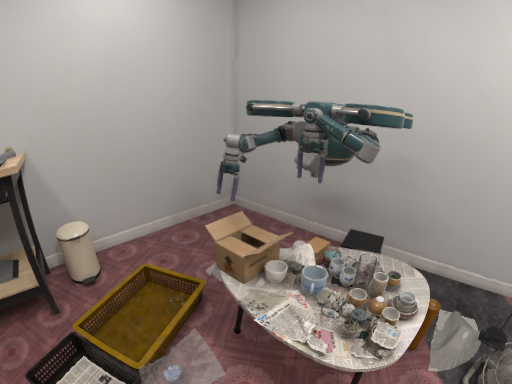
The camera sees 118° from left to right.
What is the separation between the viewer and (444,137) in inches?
51.09

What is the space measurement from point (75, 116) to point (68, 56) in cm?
45.3

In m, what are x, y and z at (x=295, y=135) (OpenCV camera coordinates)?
(0.190, -0.272, 1.165)

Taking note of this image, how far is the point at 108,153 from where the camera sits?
1.67 metres

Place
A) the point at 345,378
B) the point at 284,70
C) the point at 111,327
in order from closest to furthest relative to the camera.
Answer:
the point at 345,378 < the point at 111,327 < the point at 284,70

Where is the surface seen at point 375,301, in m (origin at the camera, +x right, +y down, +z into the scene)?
(0.419, 0.384, 0.746)

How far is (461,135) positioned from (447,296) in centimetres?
108.2

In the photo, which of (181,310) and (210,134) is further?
(210,134)

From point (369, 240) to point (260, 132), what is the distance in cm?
141.6

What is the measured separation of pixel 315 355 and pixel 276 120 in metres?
1.96

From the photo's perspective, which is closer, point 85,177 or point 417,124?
point 417,124

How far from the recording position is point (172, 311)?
48.54 inches

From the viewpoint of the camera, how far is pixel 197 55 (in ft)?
6.64

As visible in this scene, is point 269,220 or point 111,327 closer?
point 111,327

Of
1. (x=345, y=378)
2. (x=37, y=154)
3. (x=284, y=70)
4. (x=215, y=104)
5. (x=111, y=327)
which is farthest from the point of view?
(x=215, y=104)

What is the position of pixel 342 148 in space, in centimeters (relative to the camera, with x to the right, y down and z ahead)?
(36.8, -18.5, 100.4)

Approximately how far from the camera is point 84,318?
3.053 feet

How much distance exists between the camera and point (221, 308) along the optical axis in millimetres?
1296

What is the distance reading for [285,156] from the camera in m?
2.23

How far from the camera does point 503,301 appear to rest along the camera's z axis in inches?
40.32

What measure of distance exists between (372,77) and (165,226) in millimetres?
2156

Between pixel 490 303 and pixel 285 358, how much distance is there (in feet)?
4.92

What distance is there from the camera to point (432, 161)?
1.39 m
